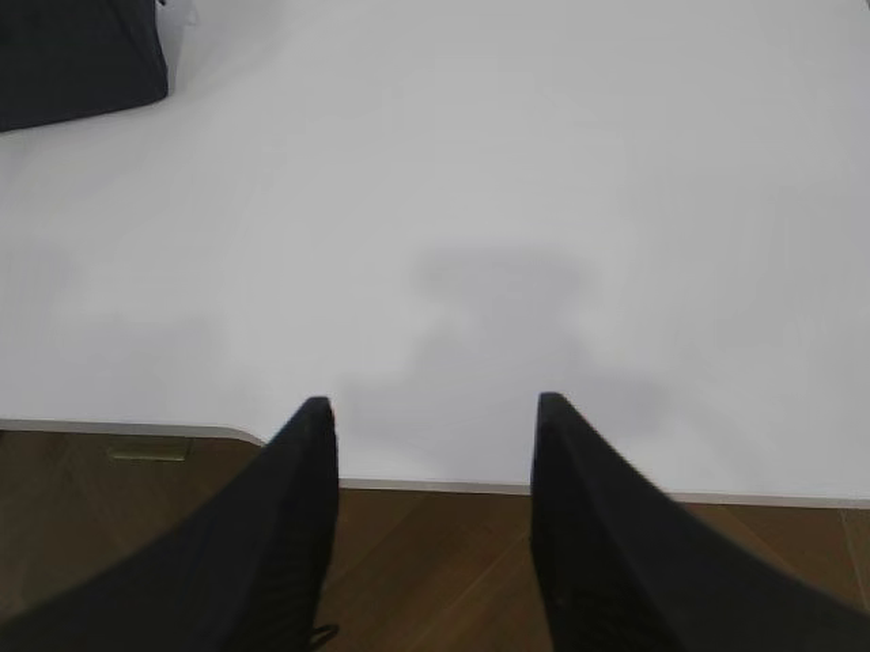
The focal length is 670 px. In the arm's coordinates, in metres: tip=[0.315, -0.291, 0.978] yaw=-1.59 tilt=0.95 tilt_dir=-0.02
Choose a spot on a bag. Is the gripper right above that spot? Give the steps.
Bag: pixel (76, 57)
Spot straight below the gripper: (428, 591)
Gap right in the picture ≈ -0.225 m
Gap up in the picture ≈ 0.323 m
Picture right, in the arm's axes = (cos(yaw), sin(yaw)) = (cos(-1.59), sin(-1.59)) = (-0.019, -1.000)
Picture up, in the arm's axes = (-sin(yaw), cos(yaw)) = (1.000, -0.019)
Move = gap right * picture right + gap up * picture up = -0.225 * (-0.019, -1.000) + 0.323 * (1.000, -0.019) = (0.327, 0.219) m
New position = tip + move = (0.315, -0.291) + (0.327, 0.219) = (0.642, -0.072) m
Length of the move = sqrt(0.327^2 + 0.219^2) = 0.394 m
Lined up (within 0.02 m)? 0.394 >= 0.02, so no
